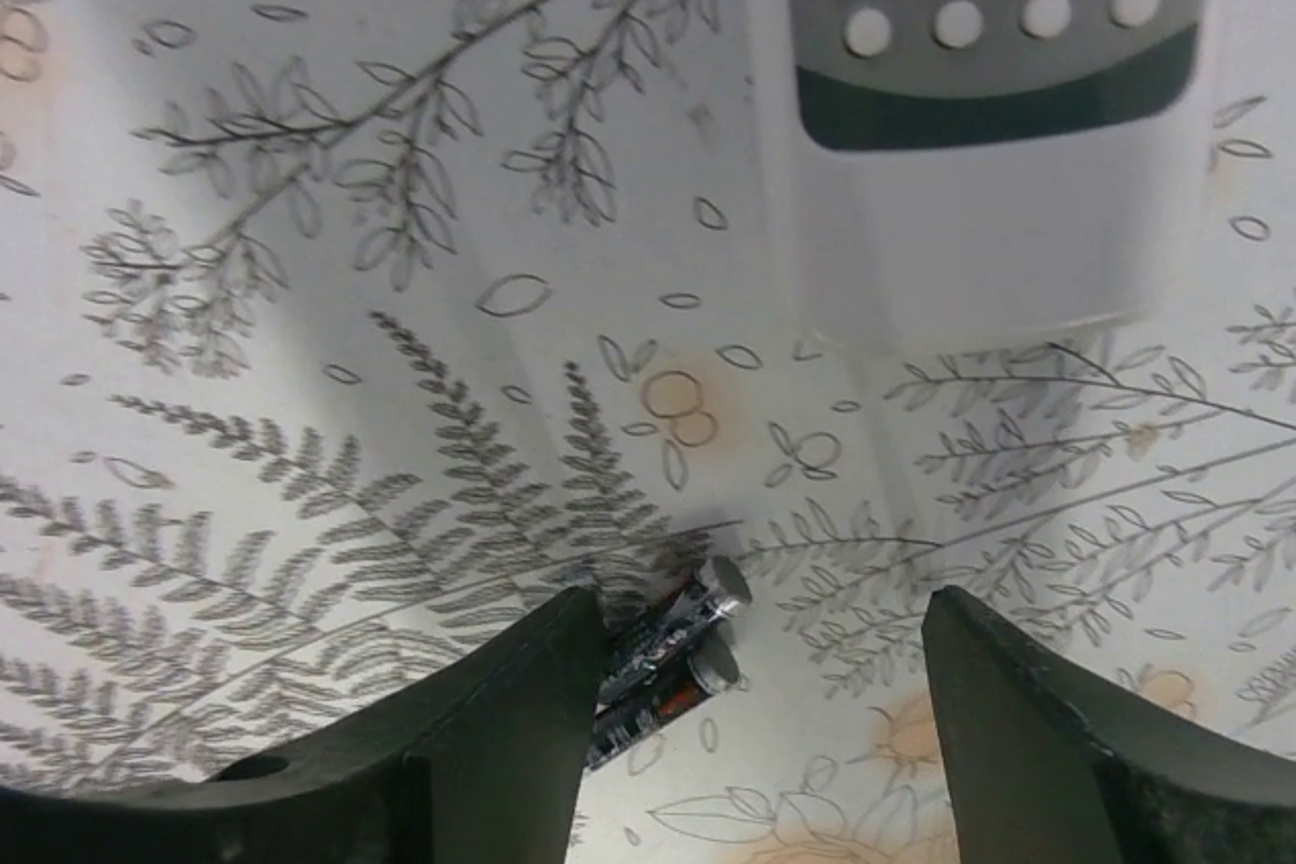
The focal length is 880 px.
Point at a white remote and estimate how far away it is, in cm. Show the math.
Pixel: (983, 127)
Endpoints: (765, 176), (1205, 176)
Size in the image = 1205 - 765 = 440 px
Real size ~ 5.3 cm
Depth = focal length * real size / size in the image = 880 * 5.3 / 440 = 10.6 cm
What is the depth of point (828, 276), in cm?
11.2
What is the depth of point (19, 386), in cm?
13.0
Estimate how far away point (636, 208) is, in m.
0.12
